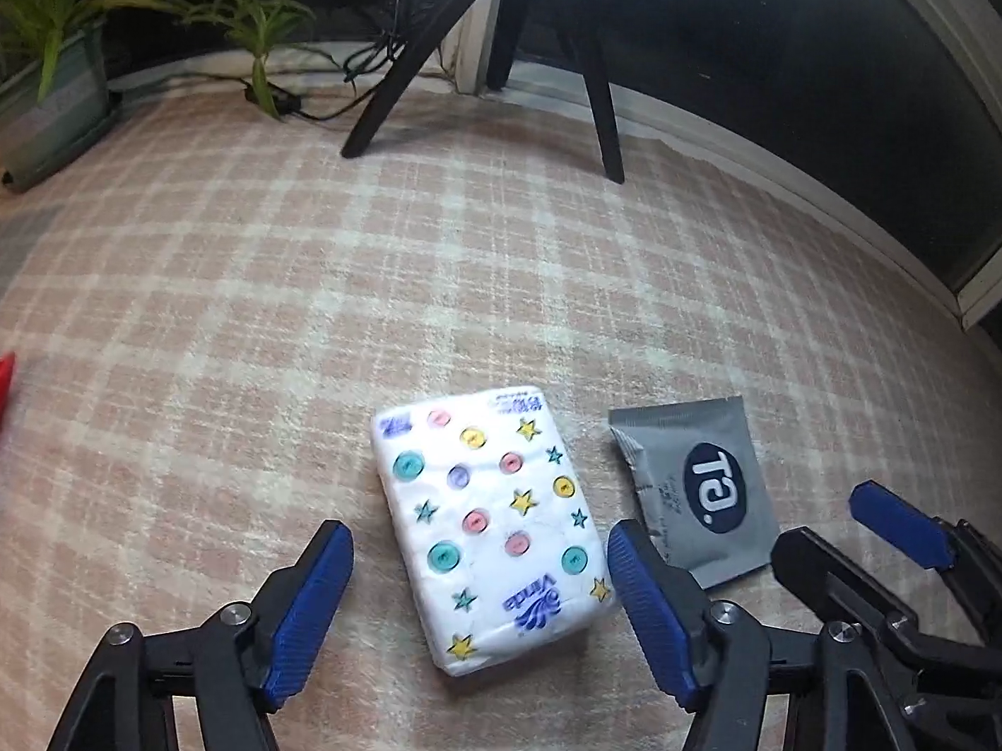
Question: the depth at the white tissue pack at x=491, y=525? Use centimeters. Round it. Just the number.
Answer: 11

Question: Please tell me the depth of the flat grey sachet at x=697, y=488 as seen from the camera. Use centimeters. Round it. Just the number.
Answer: 15

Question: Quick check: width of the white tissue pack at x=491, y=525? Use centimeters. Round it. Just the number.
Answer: 5

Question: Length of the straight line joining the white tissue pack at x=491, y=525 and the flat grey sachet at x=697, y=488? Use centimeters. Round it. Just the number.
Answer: 9

